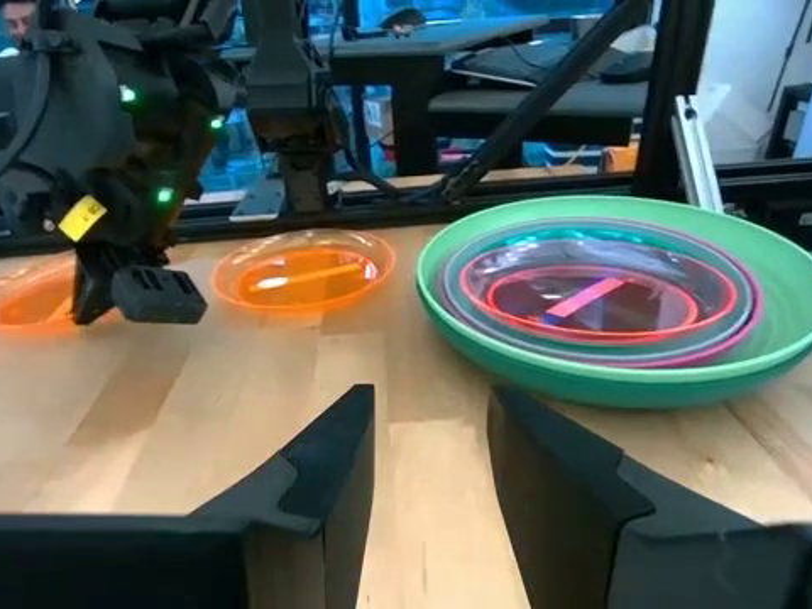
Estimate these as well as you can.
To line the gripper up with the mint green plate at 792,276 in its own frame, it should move 24 centimeters right and 4 centimeters down.
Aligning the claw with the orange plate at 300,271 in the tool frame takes 8 centimeters left and 8 centimeters down.
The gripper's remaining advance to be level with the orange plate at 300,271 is 37 centimeters.
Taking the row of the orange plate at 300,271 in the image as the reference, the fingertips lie below it.
